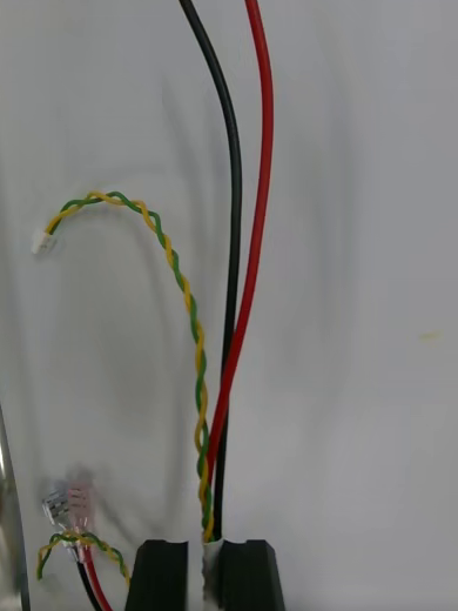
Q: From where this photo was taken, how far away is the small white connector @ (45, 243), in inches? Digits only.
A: 4.4
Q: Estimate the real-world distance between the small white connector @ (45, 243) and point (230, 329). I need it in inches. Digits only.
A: 2.0
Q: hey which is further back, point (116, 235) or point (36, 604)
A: point (36, 604)
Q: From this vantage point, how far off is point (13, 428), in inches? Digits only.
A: 4.9
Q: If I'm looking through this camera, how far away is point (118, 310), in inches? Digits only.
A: 4.6
